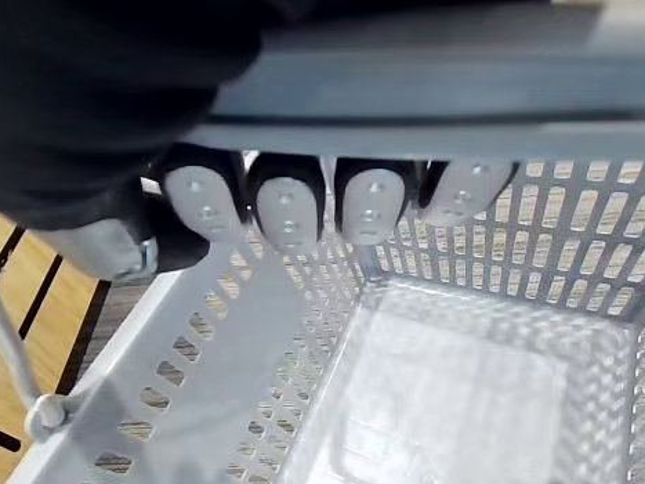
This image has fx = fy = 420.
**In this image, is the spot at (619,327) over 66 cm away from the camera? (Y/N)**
N

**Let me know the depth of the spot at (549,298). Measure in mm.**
I'd say 323 mm.

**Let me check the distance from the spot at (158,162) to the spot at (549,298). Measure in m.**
Somewhere around 0.324 m.

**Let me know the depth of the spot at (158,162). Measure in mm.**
Roughly 76 mm.

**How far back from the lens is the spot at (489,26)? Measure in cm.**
Estimated at 5.4 cm.

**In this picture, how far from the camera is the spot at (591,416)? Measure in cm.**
Somewhere near 28.6 cm.

